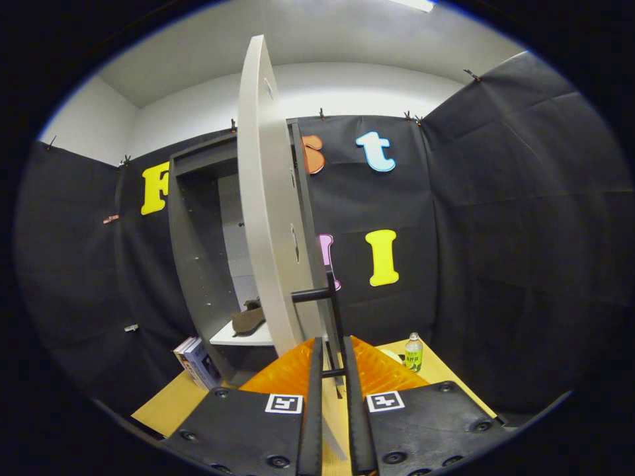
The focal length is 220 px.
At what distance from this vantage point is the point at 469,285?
802 millimetres

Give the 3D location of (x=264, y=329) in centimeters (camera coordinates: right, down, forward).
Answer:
(-15.3, 29.0, 54.3)

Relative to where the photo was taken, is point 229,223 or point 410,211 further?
point 410,211

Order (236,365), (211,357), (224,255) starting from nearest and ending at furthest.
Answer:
(211,357), (236,365), (224,255)

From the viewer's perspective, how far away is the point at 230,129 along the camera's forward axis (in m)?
0.900

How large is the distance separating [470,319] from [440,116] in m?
1.148

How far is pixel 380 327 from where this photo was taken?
0.987m

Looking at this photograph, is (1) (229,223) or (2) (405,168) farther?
(2) (405,168)

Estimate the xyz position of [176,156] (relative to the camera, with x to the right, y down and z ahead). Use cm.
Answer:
(-41.1, -27.5, 49.1)

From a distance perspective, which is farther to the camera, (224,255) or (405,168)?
(405,168)

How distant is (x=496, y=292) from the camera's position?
63.0 cm

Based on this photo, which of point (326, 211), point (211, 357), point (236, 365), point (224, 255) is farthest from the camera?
point (326, 211)

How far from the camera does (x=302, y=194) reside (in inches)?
17.89

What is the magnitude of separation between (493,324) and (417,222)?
0.679 meters

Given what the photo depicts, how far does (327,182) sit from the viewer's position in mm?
955

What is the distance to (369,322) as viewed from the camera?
983mm

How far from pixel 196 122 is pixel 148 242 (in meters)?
0.771

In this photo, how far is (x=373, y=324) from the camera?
0.984m

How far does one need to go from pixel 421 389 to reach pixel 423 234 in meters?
1.057

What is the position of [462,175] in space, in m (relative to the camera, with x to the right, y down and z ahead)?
(0.628, -0.326, 0.766)

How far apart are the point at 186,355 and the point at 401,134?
1.487m

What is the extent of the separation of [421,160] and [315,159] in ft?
1.841

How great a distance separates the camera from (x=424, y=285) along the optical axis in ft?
3.273
